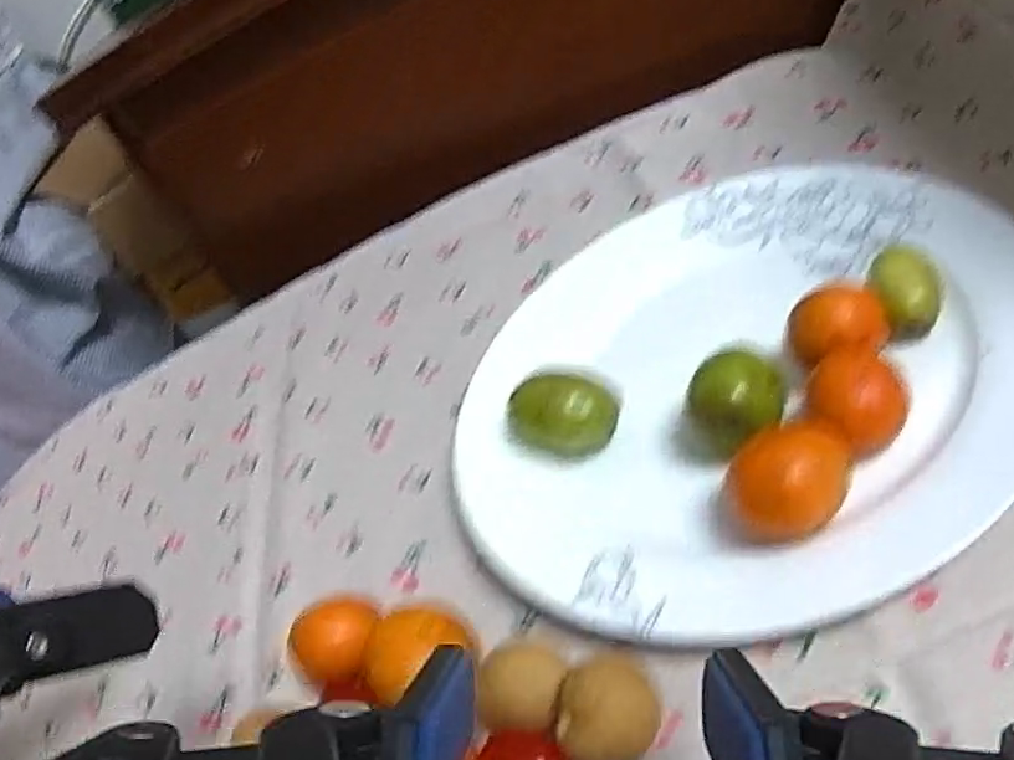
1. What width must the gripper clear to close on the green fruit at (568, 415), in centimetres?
3.6 centimetres
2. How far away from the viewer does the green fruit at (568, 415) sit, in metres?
0.291 metres
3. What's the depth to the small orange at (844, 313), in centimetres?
26.1 centimetres
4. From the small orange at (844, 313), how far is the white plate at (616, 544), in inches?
3.7 inches
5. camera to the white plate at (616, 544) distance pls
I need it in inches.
10.5 inches
